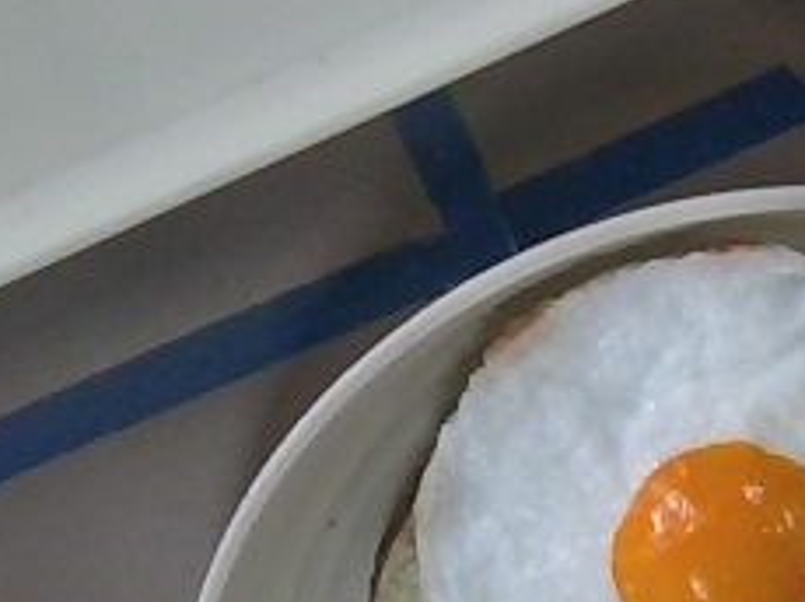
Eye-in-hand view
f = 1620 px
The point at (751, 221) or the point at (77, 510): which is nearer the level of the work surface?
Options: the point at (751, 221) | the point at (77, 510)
the point at (77, 510)

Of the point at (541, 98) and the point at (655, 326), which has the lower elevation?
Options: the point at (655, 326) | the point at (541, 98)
the point at (541, 98)

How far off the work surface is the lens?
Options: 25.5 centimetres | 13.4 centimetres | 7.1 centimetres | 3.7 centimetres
25.5 centimetres

